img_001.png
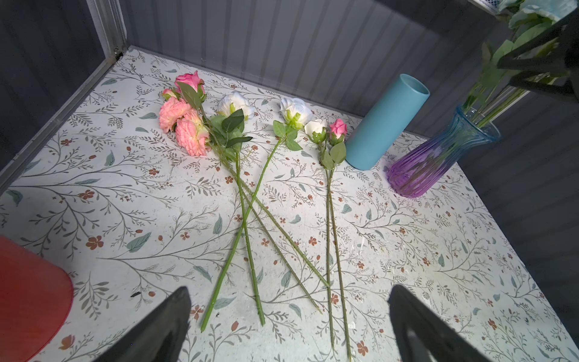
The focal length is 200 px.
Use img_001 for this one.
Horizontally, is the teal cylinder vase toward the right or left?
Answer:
right
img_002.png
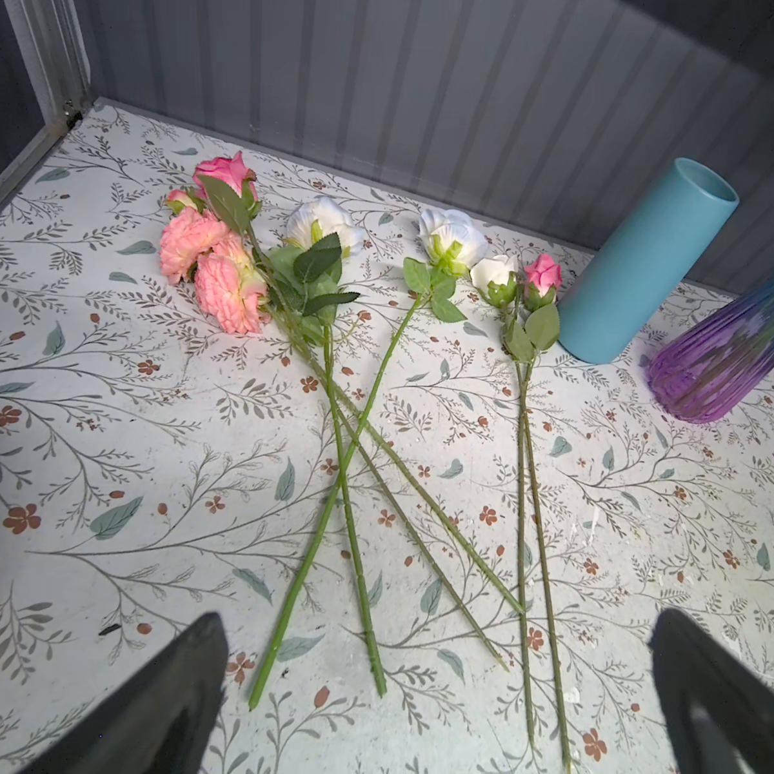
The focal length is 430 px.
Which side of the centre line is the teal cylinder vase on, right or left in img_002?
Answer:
right
